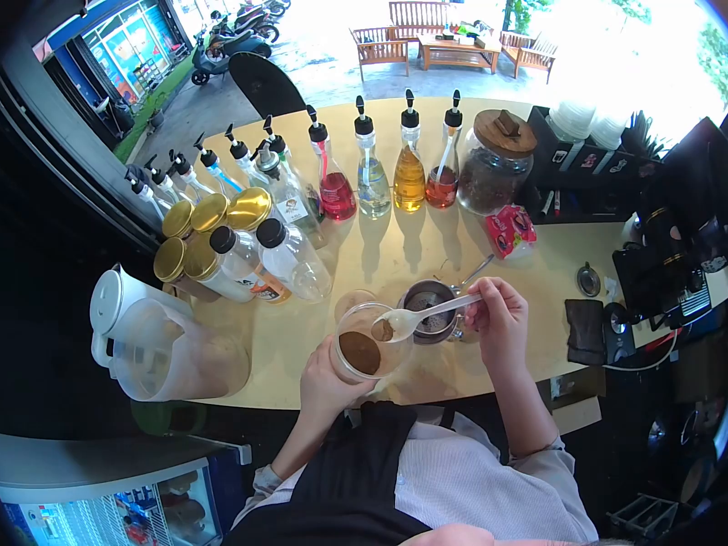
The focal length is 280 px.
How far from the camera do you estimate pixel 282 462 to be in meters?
0.361

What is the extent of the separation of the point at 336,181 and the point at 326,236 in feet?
0.445

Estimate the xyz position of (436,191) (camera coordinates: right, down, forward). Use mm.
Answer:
(153, -172, 559)

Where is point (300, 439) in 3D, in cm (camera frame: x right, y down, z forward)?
(-10.1, 26.0, 37.3)

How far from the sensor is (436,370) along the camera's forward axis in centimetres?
48.7

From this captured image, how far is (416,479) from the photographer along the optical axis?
23.0 cm

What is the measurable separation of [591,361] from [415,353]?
1.348 feet

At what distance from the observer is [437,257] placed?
0.568 m

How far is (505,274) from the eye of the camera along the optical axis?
537 mm

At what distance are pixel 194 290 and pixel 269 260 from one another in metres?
0.299

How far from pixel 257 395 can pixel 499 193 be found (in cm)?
65.1

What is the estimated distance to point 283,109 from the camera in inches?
36.49

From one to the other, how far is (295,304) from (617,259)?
80.8 centimetres

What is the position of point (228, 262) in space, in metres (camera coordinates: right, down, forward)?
(-0.242, -0.019, 0.460)

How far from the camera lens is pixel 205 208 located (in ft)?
1.582

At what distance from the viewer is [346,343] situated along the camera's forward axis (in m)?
0.481

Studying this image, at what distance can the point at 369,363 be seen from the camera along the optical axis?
45.3 centimetres
